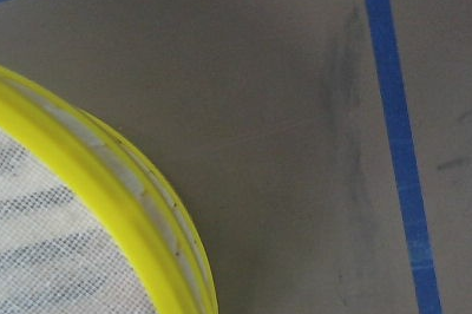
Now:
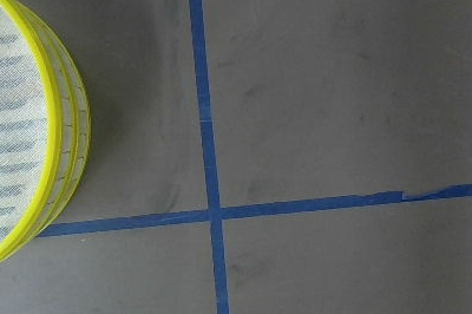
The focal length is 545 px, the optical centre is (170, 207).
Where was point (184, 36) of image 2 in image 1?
[371, 121]
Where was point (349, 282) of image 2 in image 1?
out of view
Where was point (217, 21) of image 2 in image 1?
[431, 89]
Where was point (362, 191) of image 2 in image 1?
out of view
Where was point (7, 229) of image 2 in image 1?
out of view
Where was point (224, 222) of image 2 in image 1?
out of view
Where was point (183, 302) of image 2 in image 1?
out of view
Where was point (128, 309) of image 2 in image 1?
out of view
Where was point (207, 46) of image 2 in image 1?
[414, 135]
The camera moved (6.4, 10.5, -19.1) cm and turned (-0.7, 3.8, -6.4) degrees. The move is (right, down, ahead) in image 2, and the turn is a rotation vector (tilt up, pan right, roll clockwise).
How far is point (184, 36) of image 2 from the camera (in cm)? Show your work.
In image 1: (371, 121)
Lens distortion: small
Without the rotation = (371, 121) rotated by (0.7, -3.8, 6.4) degrees = (340, 137)
Disparity in x = 340 - 184 = 156 px
Pixels from centre = 340 - 170 = 170 px
Depth = (focal length * move right - pixels from centre * move ahead) / disparity = (545 * 6.4 - 170 * (-19.1)) / 156 = (3488 - (-3247)) / 156 = 6735 / 156 = 43.2 cm
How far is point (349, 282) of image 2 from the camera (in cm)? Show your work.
In image 1: out of view, so can't triangulate
Depth: about 45.8 cm
